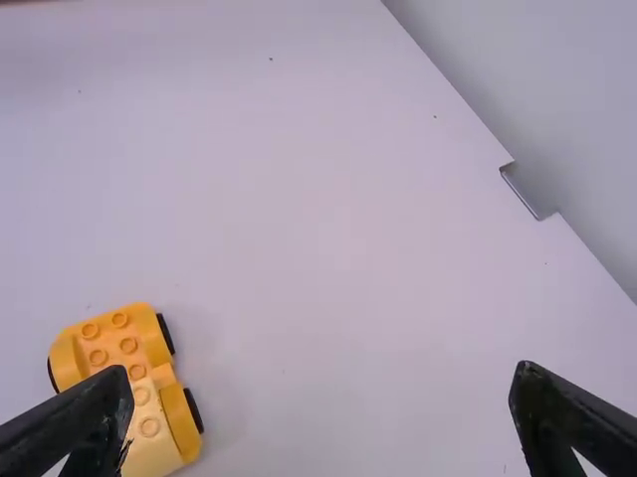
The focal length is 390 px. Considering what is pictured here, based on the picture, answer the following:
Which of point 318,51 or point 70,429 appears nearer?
point 70,429

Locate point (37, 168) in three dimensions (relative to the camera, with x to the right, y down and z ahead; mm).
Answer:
(-203, -54, 277)

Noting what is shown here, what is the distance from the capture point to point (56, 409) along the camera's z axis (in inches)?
2.76

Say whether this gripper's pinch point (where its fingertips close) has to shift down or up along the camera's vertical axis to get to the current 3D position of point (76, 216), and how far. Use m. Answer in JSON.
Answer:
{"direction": "up", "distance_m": 0.054}

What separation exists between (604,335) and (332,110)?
310mm

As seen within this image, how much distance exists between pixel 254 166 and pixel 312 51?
16.5 cm

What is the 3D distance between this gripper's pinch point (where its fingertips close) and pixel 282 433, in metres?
0.166

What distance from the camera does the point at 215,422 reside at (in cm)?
23.1

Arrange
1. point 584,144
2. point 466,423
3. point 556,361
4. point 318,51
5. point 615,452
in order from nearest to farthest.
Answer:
point 615,452
point 466,423
point 556,361
point 584,144
point 318,51

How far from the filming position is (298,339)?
265 millimetres

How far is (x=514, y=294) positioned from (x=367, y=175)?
15.9cm

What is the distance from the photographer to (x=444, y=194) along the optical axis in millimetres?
356

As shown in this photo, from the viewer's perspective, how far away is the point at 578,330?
0.323m

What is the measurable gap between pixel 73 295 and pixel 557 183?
437 millimetres

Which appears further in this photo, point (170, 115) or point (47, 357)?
point (170, 115)

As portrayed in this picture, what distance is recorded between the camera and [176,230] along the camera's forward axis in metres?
0.281

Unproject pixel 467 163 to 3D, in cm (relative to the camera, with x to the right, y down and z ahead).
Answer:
(14.5, -7.8, 38.1)

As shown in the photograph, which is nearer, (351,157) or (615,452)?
(615,452)

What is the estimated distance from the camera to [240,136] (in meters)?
0.331

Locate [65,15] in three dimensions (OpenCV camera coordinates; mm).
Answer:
(-229, -205, 347)

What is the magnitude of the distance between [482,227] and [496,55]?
193 mm

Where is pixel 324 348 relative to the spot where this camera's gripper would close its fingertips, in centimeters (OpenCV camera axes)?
(0.3, 3.7, 17.2)

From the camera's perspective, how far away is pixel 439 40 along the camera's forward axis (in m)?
0.455

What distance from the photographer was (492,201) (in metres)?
0.366

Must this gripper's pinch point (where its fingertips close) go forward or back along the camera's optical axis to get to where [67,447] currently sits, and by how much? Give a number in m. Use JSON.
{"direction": "back", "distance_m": 0.023}

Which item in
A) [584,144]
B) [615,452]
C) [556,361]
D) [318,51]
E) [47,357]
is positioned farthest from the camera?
[318,51]

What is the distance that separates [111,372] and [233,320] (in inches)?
6.90
